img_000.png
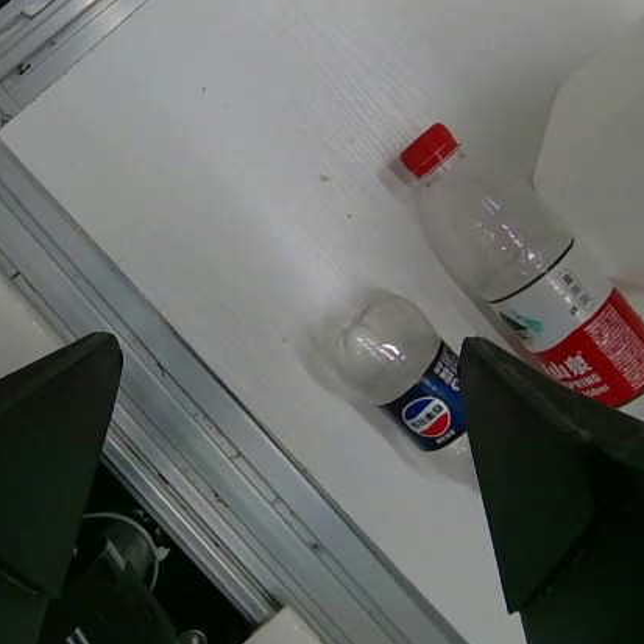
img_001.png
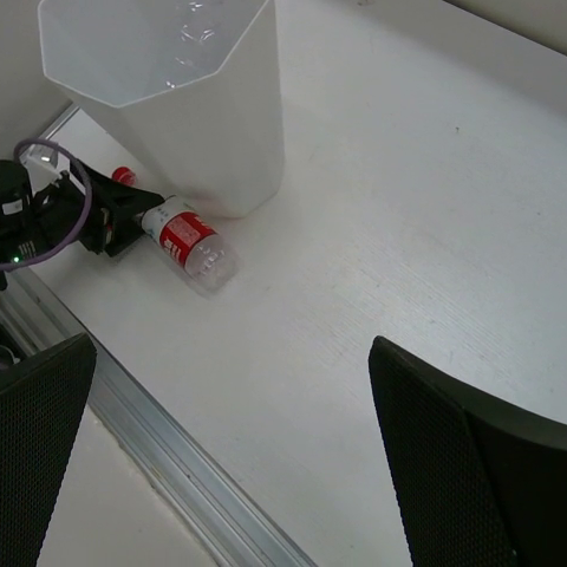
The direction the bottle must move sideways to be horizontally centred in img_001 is right.
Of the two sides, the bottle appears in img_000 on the right.
